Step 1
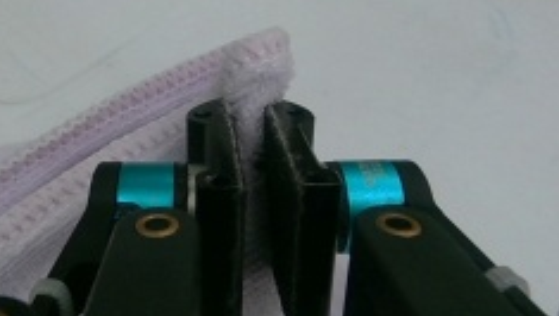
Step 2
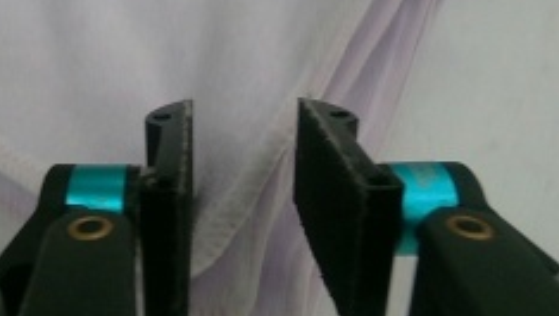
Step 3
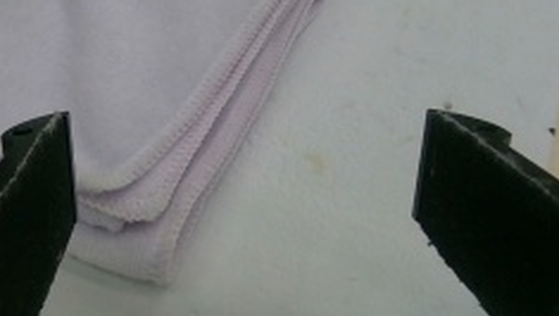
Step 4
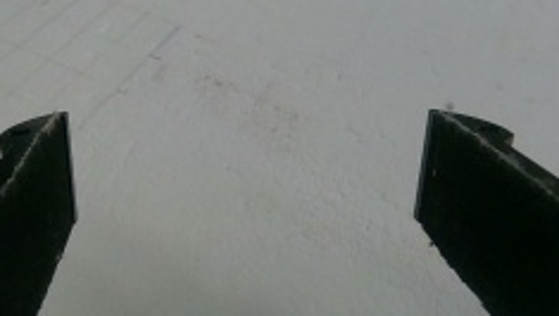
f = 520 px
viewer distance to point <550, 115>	21.1 centimeters.
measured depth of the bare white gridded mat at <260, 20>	23.9 centimeters.
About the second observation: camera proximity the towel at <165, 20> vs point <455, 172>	Point <455, 172>.
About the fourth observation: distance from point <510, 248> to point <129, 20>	20.0 centimeters.
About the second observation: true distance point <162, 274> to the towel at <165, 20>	10.7 centimeters.
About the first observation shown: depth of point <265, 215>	10.2 centimeters.
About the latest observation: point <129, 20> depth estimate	23.6 centimeters.
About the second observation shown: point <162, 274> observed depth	7.5 centimeters.
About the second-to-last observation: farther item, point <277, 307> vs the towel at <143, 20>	The towel at <143, 20>.
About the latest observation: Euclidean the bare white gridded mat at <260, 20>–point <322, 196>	9.9 centimeters.
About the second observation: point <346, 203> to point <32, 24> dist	12.7 centimeters.
